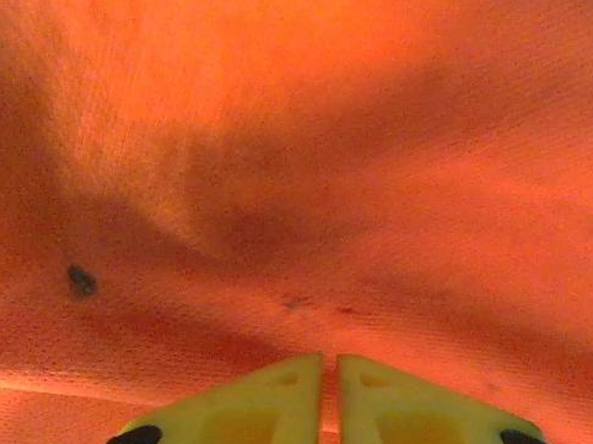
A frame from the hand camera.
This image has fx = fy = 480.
Find the distance between the point at (532, 6) and the point at (133, 389). Use centimetres.
Answer: The segment joining the point at (532, 6) and the point at (133, 389) has a length of 12.9 centimetres.
What is the depth value of the point at (399, 146)? Use centimetres.
Answer: The depth of the point at (399, 146) is 11.6 centimetres.
What's the distance to the point at (571, 164) from the camera position? Use centimetres.
Answer: The point at (571, 164) lies at roughly 12.4 centimetres from the camera.
Depth reading at the point at (263, 263)? Use centimetres.
Answer: Measured from the camera, the point at (263, 263) is 11.9 centimetres away.
is the point at (532, 6) further away than 5.4 centimetres from cam
Answer: yes
I'd like the distance from the camera to the point at (255, 10). Use centimetres.
Answer: The point at (255, 10) appears at a camera distance of 10.1 centimetres.
